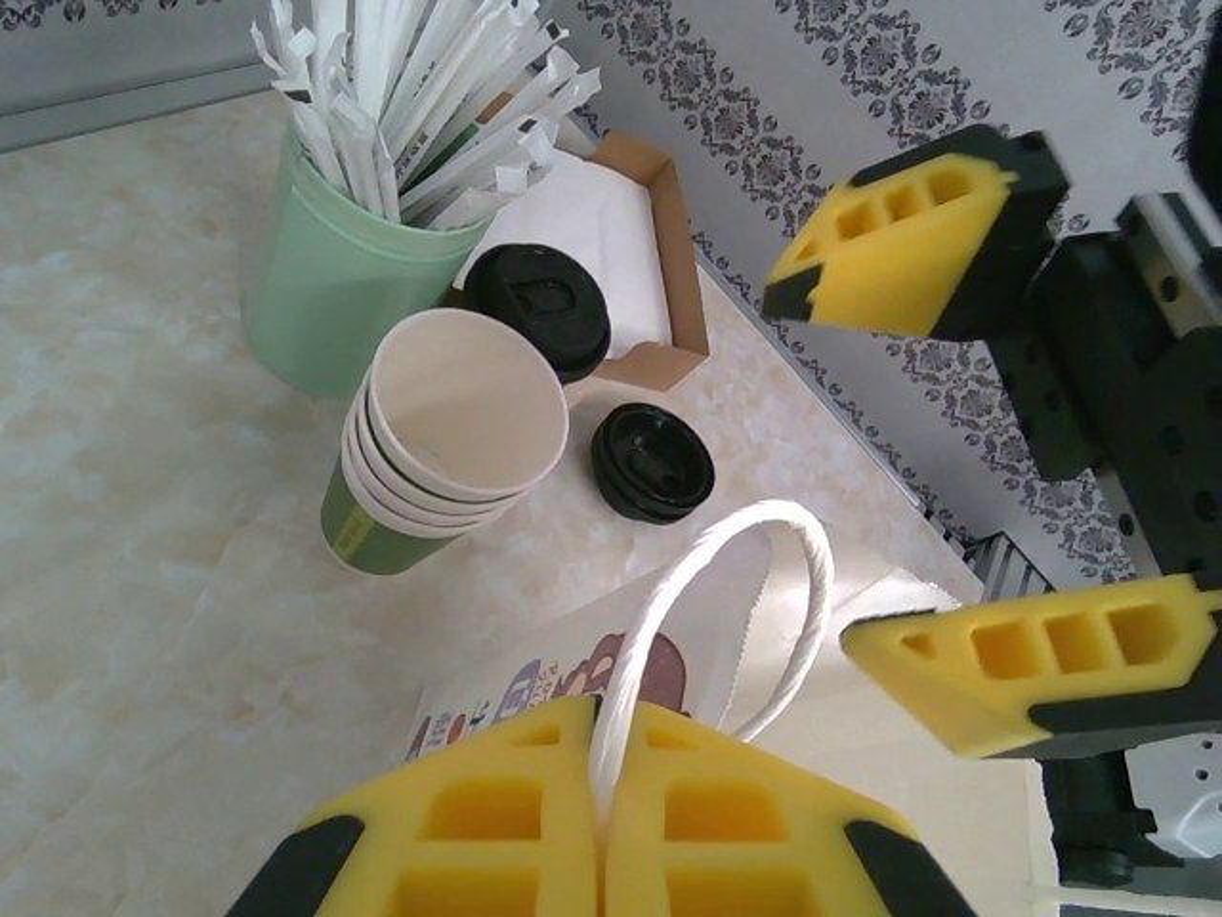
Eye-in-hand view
Query: Need the closer of the cardboard box located at x=631, y=211 and the round black lid located at x=650, y=463 to the camera.
Result: The round black lid.
Query: Could you tell me whether the round black lid located at x=650, y=463 would fit into a gap 6 inches wide? Write 1 for yes and 0 for no.
Result: 1
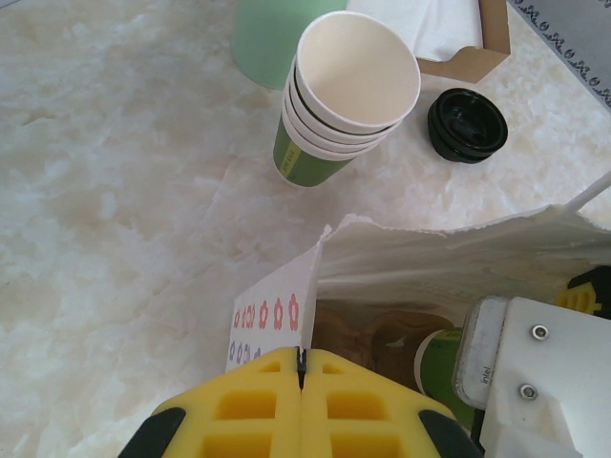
Query: Could you tell me whether the loose black lid located at x=467, y=125 would fit into a gap 6.6 inches wide? Write 1 for yes and 0 for no.
Result: 1
